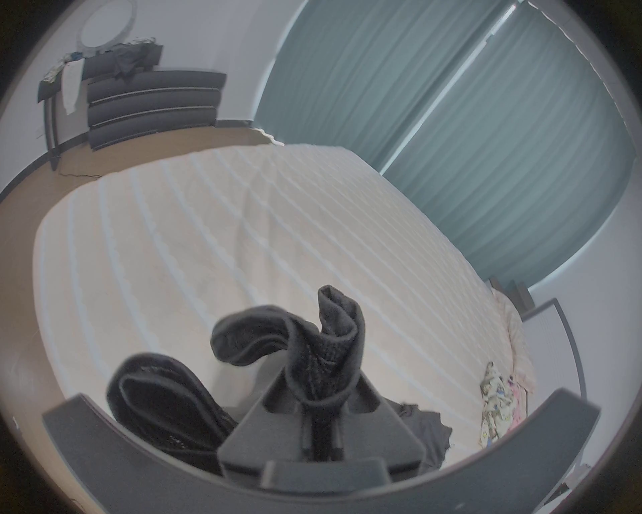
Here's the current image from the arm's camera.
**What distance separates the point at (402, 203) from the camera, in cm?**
90.9

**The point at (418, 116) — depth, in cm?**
94.5

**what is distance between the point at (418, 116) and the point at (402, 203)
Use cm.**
76.5

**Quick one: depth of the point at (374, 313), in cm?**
34.2

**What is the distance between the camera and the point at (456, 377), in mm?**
335

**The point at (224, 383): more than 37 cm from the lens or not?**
no

